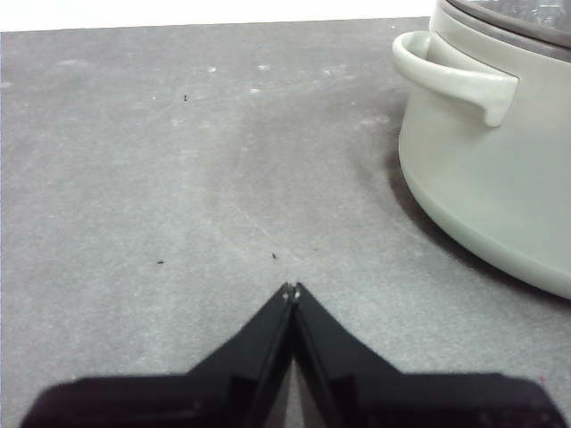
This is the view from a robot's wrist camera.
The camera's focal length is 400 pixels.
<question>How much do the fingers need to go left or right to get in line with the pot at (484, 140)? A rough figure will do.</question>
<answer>Right 10 centimeters</answer>
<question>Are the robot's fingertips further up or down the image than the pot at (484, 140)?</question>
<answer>Down</answer>
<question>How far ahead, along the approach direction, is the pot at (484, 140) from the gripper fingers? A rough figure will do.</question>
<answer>Approximately 9 centimeters</answer>
